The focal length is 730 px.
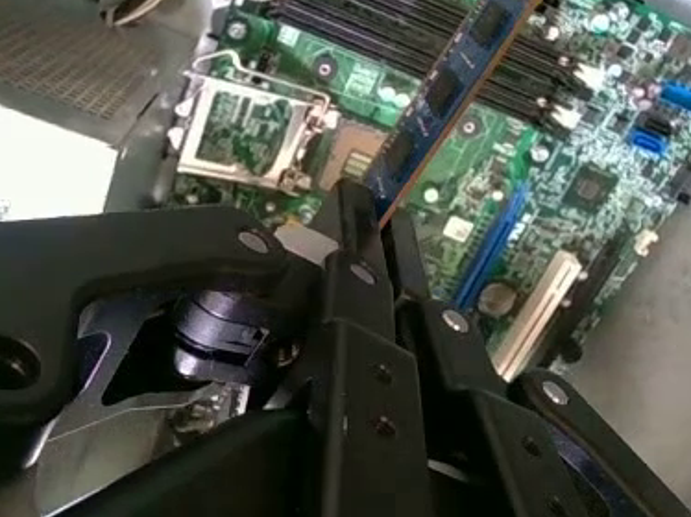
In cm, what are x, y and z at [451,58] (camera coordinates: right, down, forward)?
(2.2, -4.1, 15.1)

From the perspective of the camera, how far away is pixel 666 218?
14.96 inches

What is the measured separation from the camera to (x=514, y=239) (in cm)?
38.3

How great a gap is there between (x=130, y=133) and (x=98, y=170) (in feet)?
0.061

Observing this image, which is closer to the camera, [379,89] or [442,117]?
[442,117]

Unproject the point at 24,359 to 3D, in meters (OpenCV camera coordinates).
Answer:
(-0.032, 0.010, 0.072)

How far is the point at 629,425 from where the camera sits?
0.364m

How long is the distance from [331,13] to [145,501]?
11.28 inches

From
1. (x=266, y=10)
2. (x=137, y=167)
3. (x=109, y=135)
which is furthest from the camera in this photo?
(x=266, y=10)

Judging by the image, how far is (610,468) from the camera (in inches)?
4.09

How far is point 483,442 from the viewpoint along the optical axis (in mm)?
90

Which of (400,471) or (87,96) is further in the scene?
(87,96)

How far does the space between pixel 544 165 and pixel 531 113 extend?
0.101 feet

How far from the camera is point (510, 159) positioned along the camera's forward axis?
1.188ft

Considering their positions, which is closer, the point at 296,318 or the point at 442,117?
the point at 296,318

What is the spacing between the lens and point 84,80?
243mm

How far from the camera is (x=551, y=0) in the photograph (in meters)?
0.316

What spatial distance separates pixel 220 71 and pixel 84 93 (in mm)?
106

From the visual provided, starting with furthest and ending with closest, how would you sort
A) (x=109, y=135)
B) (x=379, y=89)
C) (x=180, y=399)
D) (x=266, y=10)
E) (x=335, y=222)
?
(x=379, y=89) > (x=266, y=10) > (x=109, y=135) > (x=335, y=222) > (x=180, y=399)

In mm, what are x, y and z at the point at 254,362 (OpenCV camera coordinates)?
(-14, 16, 111)

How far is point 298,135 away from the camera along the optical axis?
1.134ft

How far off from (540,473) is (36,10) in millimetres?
285

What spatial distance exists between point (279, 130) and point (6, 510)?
29.7 centimetres
